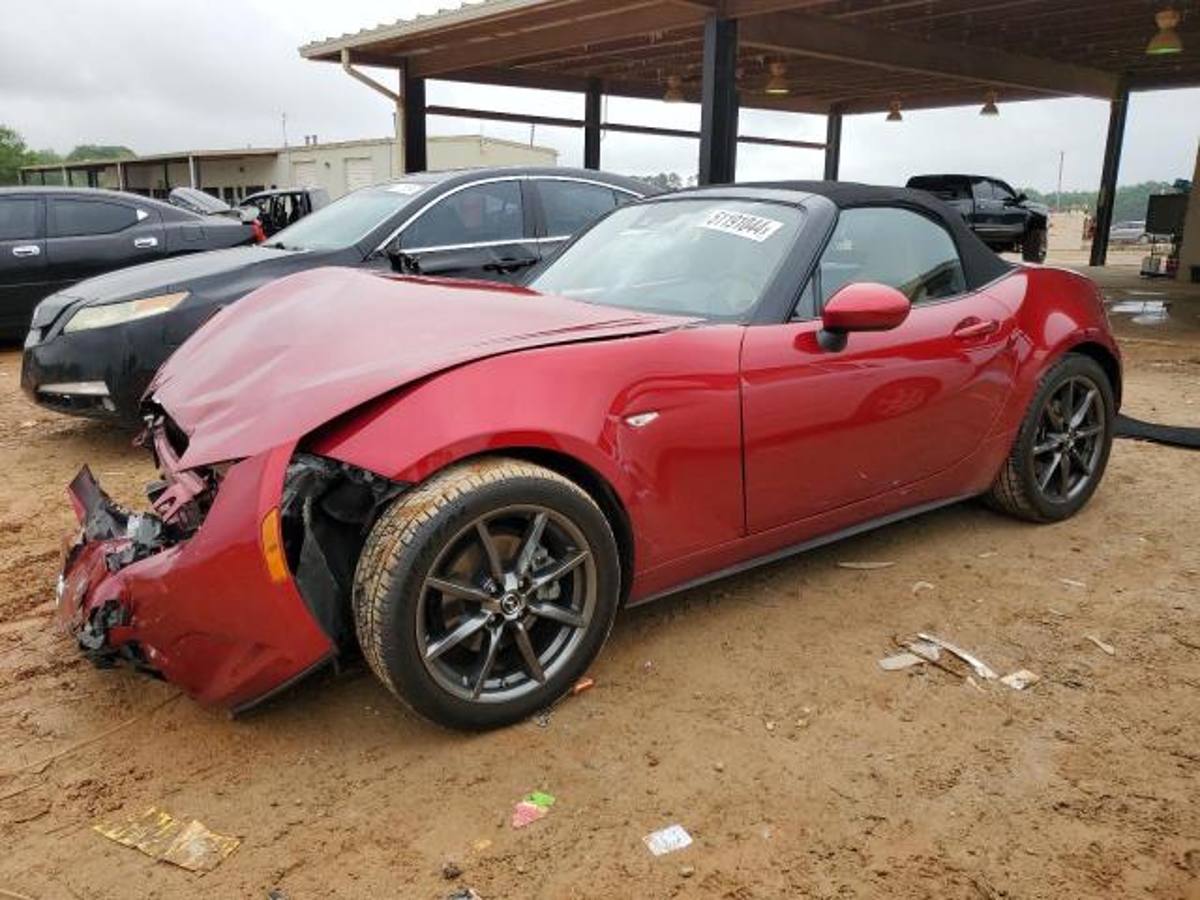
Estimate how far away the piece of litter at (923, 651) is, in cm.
291.4
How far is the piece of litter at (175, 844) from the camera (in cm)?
206.4
